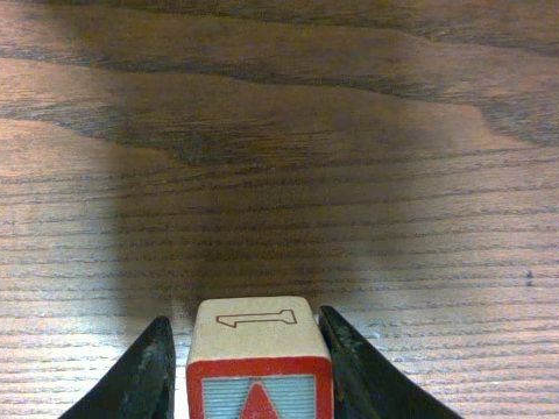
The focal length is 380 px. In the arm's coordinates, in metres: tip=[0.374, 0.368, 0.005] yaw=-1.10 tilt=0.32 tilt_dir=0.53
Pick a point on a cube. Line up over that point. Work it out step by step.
Cube: pixel (257, 361)
Where the gripper would land: (234, 346)
Gap right in the picture ≈ 0.005 m
Gap up in the picture ≈ 0.007 m (measured parallel to the ground, though from here the point appears below the landing spot)
Picture right, in the arm's axes = (cos(yaw), sin(yaw)) = (cos(-1.10), sin(-1.10)) = (0.454, -0.891)
Picture up, in the arm's axes = (-sin(yaw), cos(yaw)) = (0.891, 0.454)
Move = gap right × picture right + gap up × picture up = 0.005 × (0.454, -0.891) + 0.007 × (0.891, 0.454) = (0.009, -0.001) m
New position = tip + move = (0.374, 0.368) + (0.009, -0.001) = (0.383, 0.367) m
Length of the move = √(0.009² + (-0.001)²) = 0.009 m
Lined up before the move (within 0.02 m)? 0.009 < 0.02, so yes
